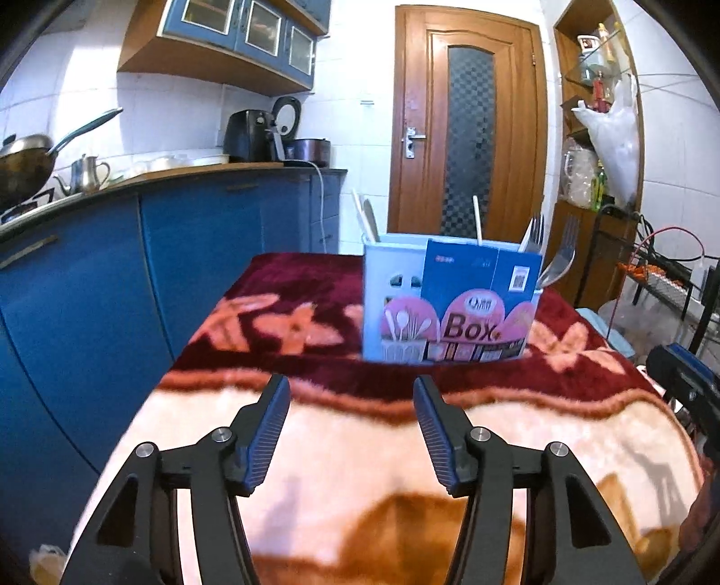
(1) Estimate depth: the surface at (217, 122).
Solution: 1040 mm.
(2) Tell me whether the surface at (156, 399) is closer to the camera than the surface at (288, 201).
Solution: Yes.
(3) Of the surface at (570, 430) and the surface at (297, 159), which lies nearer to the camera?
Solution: The surface at (570, 430).
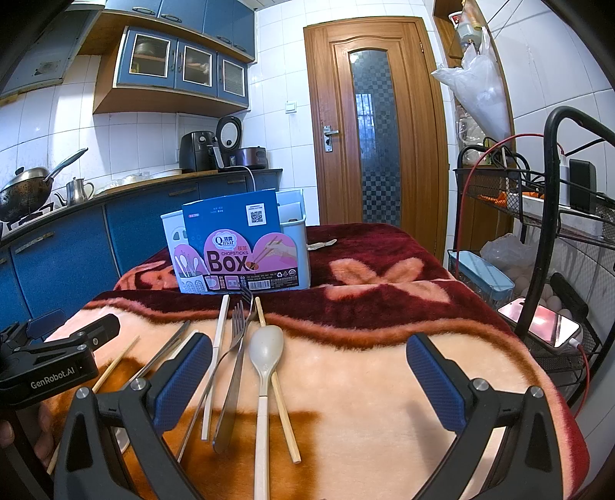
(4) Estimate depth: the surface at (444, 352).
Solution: 155 mm.
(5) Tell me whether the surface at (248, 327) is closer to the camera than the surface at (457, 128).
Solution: Yes.
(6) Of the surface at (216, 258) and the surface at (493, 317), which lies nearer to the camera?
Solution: The surface at (493, 317).
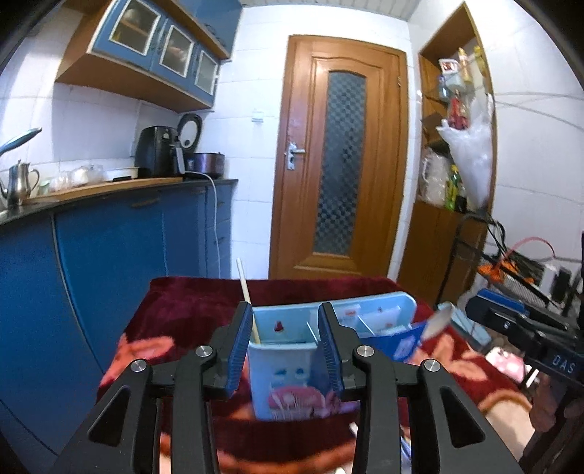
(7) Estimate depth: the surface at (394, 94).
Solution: 1132 mm.
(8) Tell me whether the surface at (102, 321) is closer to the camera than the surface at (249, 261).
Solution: Yes.
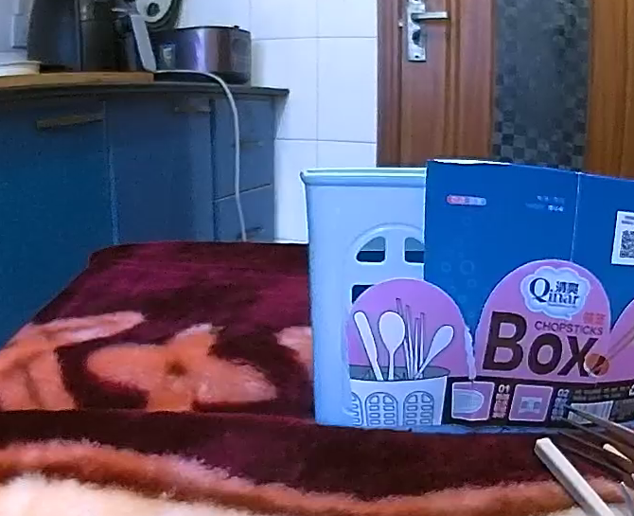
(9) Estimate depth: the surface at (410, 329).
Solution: 239 mm.
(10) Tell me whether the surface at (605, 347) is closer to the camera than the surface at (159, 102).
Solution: Yes.
